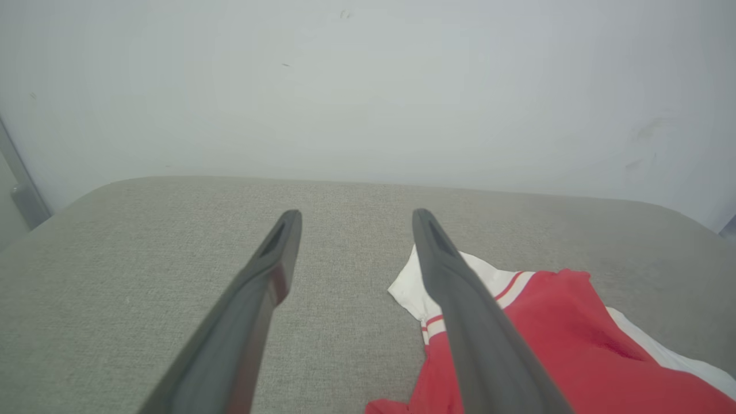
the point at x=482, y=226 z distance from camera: 39 cm
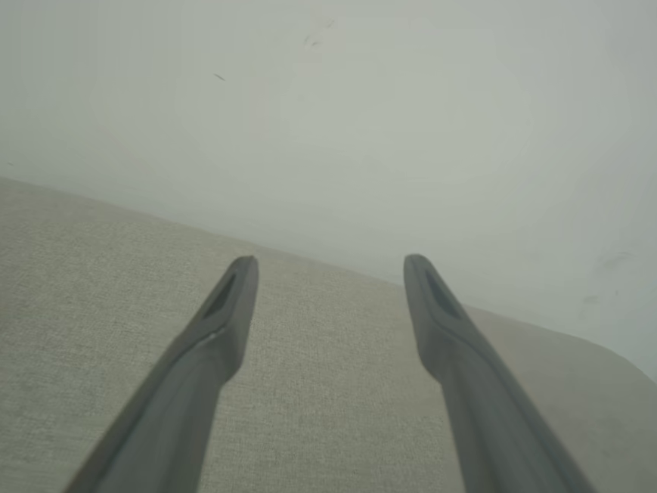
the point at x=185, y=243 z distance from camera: 42 cm
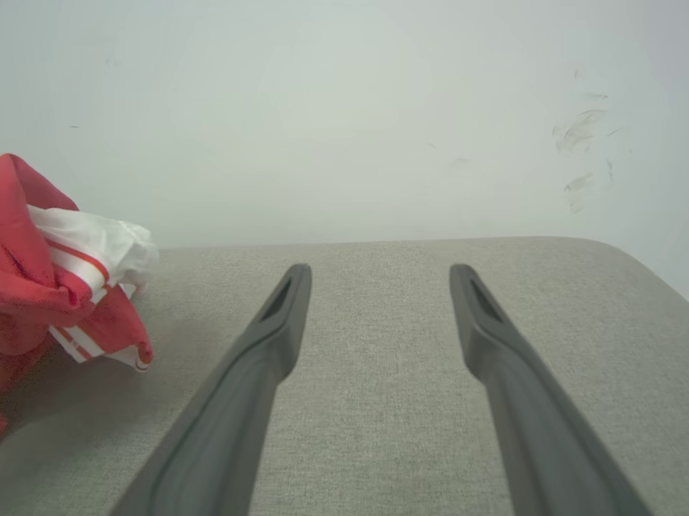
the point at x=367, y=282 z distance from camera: 39 cm
